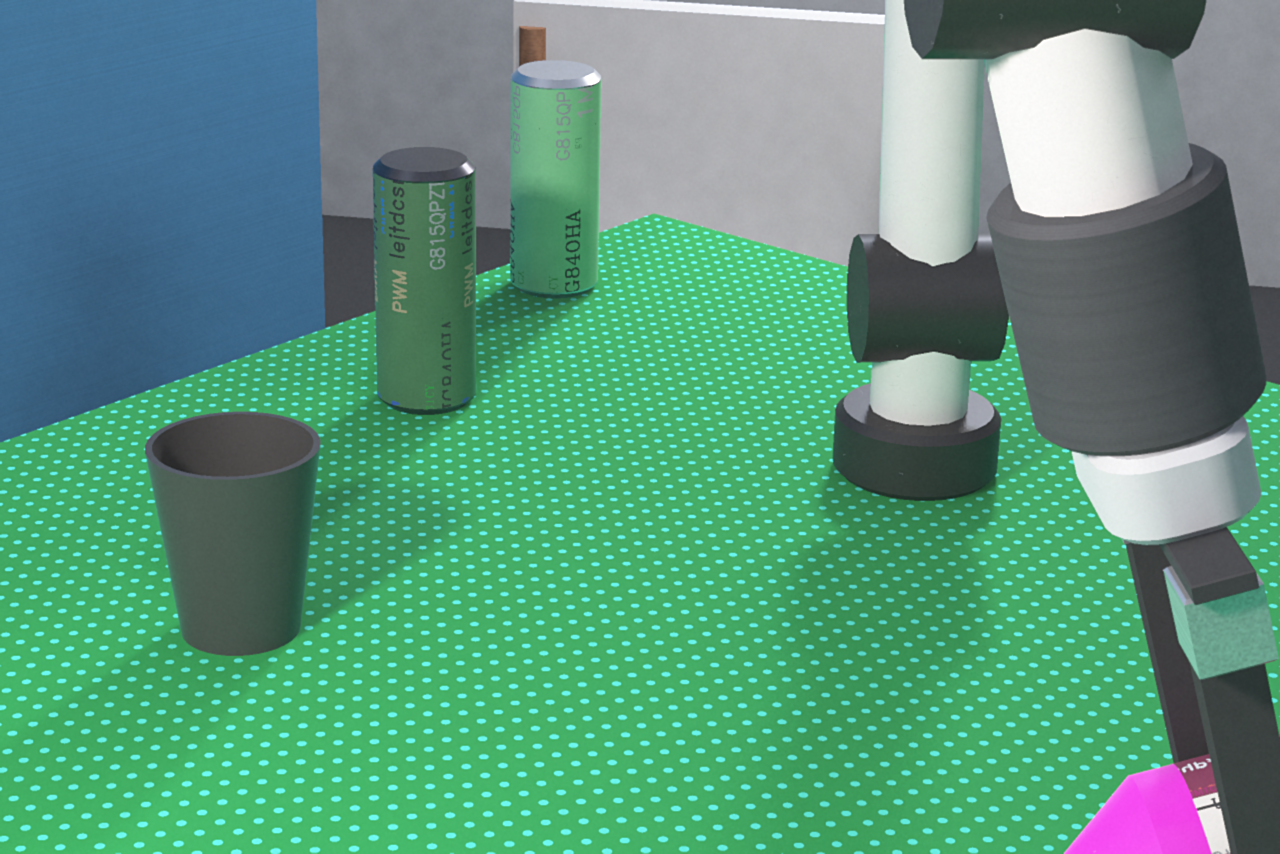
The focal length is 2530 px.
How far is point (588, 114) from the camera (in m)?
1.474
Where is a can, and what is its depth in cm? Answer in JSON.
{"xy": [425, 279], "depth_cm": 130.7}
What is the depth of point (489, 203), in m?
4.564
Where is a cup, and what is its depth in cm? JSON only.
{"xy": [236, 525], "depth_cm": 105.4}
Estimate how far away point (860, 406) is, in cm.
127.2
